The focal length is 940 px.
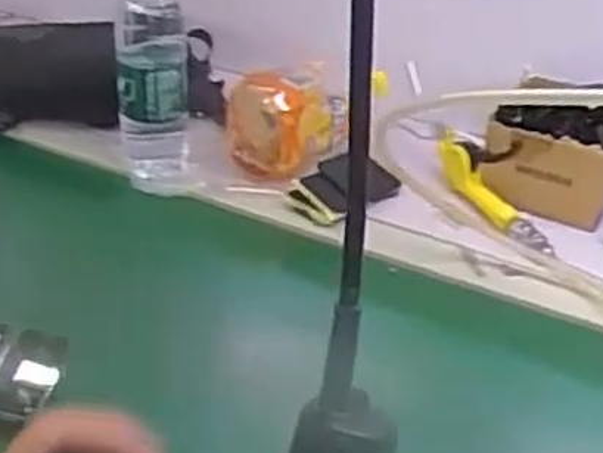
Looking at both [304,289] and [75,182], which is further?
[75,182]

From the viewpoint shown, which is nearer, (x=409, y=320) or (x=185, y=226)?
(x=409, y=320)

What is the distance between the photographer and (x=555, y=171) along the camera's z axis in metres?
0.861

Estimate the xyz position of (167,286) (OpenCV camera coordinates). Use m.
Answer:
(-0.122, 0.055, 0.859)

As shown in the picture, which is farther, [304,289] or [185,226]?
[185,226]

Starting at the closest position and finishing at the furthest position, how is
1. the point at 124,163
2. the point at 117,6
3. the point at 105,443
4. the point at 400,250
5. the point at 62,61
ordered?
1. the point at 105,443
2. the point at 400,250
3. the point at 124,163
4. the point at 62,61
5. the point at 117,6

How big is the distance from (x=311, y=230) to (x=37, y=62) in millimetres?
388

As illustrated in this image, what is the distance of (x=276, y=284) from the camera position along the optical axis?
812mm

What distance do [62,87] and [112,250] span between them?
0.214 meters

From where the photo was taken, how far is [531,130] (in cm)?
86.3

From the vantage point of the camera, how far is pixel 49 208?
92.7cm

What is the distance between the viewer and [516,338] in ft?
2.414

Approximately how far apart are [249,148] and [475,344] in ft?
1.069

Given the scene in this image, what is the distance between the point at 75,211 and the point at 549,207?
45.3 cm

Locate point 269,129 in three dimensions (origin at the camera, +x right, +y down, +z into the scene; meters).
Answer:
(-0.033, -0.098, 0.960)

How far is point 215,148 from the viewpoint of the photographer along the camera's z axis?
966mm

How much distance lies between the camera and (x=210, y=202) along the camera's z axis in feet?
2.967

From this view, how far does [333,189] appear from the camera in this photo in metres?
0.872

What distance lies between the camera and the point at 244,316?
2.692ft

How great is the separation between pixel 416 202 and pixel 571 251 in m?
0.152

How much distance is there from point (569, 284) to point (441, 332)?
0.446 ft

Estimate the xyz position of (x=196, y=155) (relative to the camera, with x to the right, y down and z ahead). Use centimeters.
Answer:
(-10.5, -7.1, 95.3)

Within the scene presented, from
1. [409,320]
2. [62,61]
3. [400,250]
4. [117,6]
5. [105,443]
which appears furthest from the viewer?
[117,6]
